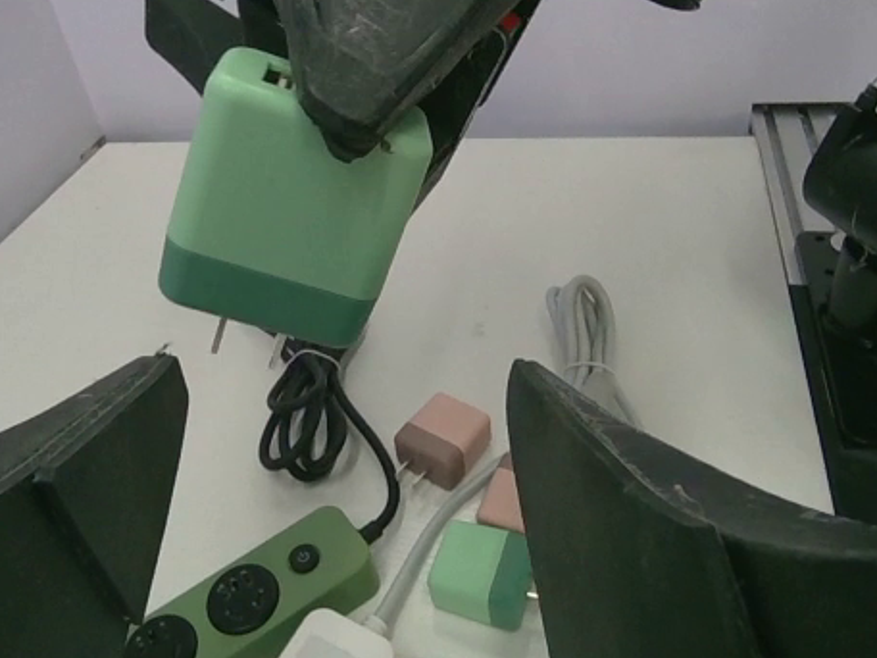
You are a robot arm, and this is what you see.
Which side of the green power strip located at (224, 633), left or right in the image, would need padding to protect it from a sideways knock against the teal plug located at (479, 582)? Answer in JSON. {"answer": "right"}
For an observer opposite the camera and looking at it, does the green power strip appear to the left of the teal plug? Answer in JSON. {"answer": "no"}
